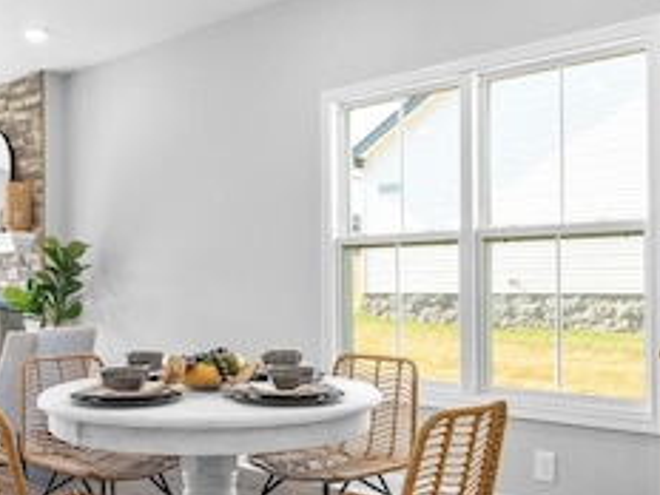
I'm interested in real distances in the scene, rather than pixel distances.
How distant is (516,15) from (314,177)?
1.32 metres

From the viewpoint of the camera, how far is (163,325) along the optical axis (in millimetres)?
5492

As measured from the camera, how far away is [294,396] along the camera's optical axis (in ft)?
7.95

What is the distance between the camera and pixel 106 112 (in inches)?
234

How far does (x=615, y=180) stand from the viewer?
12.3 ft

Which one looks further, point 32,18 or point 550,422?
point 32,18

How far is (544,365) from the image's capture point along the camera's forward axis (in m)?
3.91

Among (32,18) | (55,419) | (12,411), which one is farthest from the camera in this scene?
(32,18)

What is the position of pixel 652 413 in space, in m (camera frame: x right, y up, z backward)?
(1.26, -0.68, -3.54)

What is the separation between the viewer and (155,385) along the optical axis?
2.51 metres

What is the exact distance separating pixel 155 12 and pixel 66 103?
1.66 metres

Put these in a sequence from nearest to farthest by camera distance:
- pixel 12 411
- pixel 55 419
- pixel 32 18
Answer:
pixel 55 419 → pixel 12 411 → pixel 32 18

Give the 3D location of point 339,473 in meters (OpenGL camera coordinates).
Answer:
(0.02, -0.76, -2.78)

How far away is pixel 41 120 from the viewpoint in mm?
6168

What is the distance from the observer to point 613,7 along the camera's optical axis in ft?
12.1

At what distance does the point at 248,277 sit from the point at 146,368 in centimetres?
235

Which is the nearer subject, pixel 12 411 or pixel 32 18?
pixel 12 411

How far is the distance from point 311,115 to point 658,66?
179cm

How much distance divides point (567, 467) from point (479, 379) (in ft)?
1.80

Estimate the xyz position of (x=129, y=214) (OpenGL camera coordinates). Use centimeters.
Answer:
(-143, 23, -573)

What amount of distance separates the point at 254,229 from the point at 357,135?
0.85 m

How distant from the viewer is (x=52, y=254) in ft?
18.9
